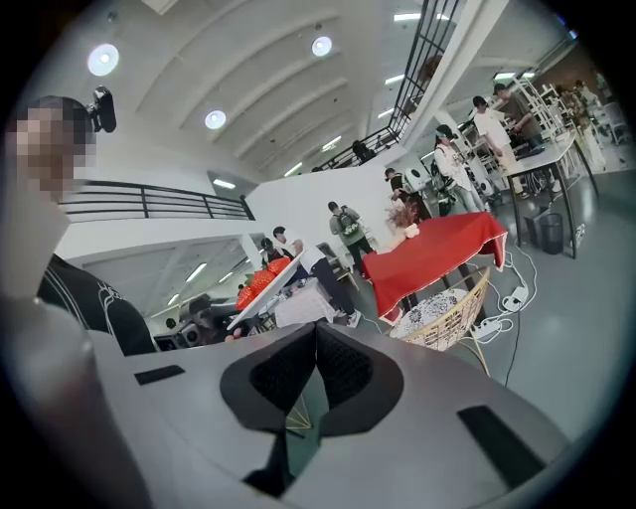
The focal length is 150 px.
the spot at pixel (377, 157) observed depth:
14.4 ft
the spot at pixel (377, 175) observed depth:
11.7 ft
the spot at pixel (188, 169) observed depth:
9.1 ft
